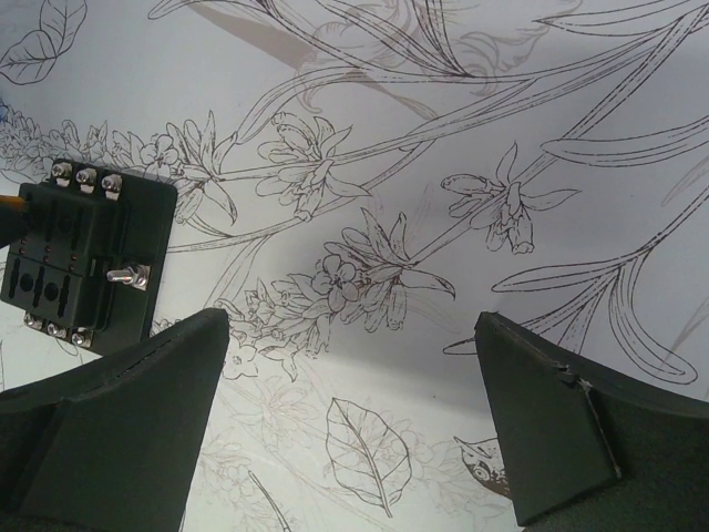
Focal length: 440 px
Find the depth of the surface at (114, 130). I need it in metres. The surface at (114, 130) sits about 0.205 metres away.
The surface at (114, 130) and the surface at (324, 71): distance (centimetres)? They're about 10.7 centimetres apart.
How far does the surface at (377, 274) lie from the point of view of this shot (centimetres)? The surface at (377, 274) sits about 17.1 centimetres away.
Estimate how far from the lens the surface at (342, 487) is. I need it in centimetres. Estimated at 17.7 centimetres.
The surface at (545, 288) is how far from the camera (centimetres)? Somewhere near 15.5 centimetres.
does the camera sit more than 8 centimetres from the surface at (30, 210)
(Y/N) Y
